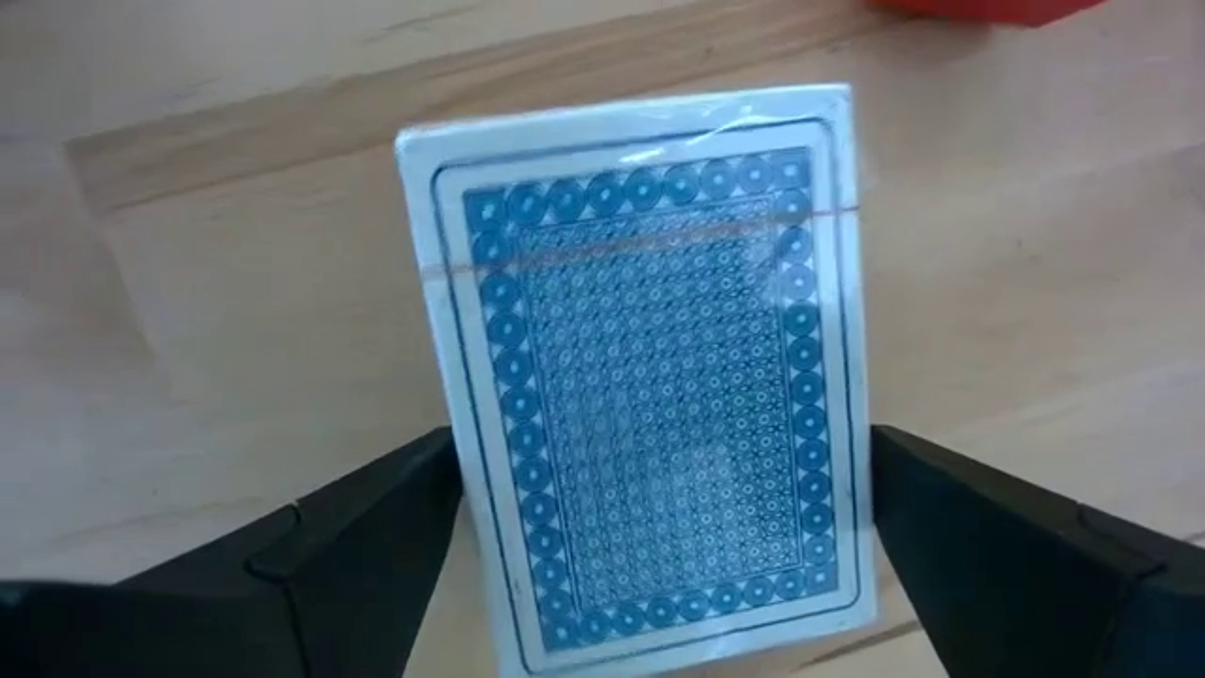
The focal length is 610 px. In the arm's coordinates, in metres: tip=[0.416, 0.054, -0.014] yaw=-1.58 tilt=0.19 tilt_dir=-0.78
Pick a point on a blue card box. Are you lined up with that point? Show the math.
Blue card box: pixel (650, 368)
Going straight down, the gripper lands at: (664, 450)
Gap right in the image ≈ -0.007 m
Gap up in the image ≈ 0.020 m
Image right, in the arm's axes = (cos(yaw), sin(yaw)) = (cos(-1.58), sin(-1.58)) = (-0.009, -1.000)
Image up, in the arm's axes = (-sin(yaw), cos(yaw)) = (1.000, -0.009)
Move = gap right * image right + gap up * image up = -0.007 * (-0.009, -1.000) + 0.020 * (1.000, -0.009) = (0.020, 0.007) m
Target = tip + move = (0.416, 0.054) + (0.020, 0.007) = (0.436, 0.061) m
Distance to move = sqrt(0.020^2 + 0.007^2) = 0.021 m
Lined up (within 0.02 m)? 0.021 >= 0.02, so no
